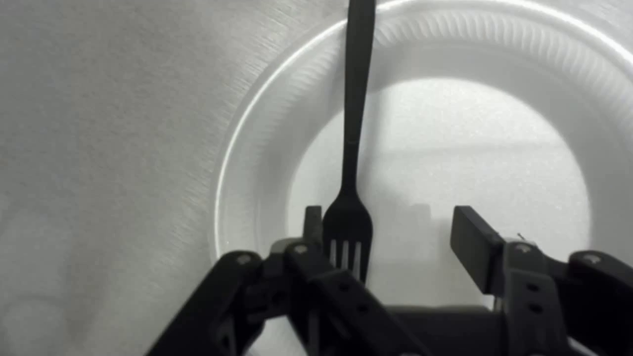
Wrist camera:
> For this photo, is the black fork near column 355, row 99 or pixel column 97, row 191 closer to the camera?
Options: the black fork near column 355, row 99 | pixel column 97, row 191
the black fork near column 355, row 99
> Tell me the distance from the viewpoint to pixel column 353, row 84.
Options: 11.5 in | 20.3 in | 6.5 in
6.5 in
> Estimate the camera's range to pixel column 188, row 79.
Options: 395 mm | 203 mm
203 mm
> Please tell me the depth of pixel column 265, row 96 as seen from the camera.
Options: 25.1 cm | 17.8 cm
17.8 cm
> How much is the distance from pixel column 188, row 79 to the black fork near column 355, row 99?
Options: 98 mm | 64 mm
98 mm
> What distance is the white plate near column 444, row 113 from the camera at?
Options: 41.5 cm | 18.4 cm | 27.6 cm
18.4 cm
